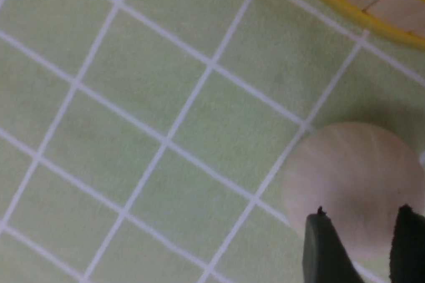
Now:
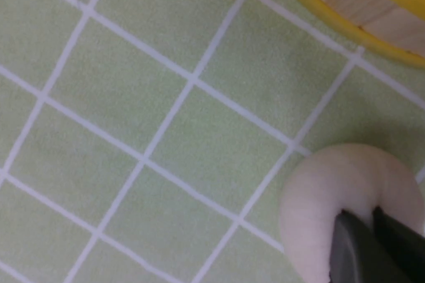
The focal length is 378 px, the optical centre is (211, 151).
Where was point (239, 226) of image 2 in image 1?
[256, 205]
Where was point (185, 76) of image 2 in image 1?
[204, 61]
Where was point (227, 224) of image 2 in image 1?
[244, 203]
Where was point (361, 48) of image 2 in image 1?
[366, 32]
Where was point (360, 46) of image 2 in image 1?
[366, 30]
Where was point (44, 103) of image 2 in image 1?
[77, 89]
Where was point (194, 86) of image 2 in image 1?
[213, 70]
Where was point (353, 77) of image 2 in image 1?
[360, 59]
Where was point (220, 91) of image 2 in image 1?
[236, 76]
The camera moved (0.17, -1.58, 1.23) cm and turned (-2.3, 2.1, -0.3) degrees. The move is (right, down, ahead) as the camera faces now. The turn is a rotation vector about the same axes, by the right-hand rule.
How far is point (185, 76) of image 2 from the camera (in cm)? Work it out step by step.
Match in image 1: (204, 61)
Lens distortion: small
Without the rotation = (204, 61) rotated by (2.3, -2.1, 0.3) degrees = (190, 45)
Shift in y = 45 - 76 = -31 px
Pixels from centre = 45 - 151 = -106 px
Depth = (focal length * move down - pixels from centre * move ahead) / shift = (378 * (-1.58) - (-106) * 1.23) / (-31) = (-597.24 - (-130.38)) / (-31) = -466.86 / (-31) = 15.1 cm
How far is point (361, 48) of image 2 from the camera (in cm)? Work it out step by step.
Match in image 1: (366, 32)
Lens distortion: small
Without the rotation = (366, 32) rotated by (2.3, -2.1, 0.3) degrees = (353, 18)
Shift in y = 18 - 48 = -30 px
Pixels from centre = 18 - 151 = -133 px
Depth = (focal length * move down - pixels from centre * move ahead) / shift = (378 * (-1.58) - (-133) * 1.23) / (-30) = (-597.24 - (-163.59)) / (-30) = -433.65 / (-30) = 14.5 cm
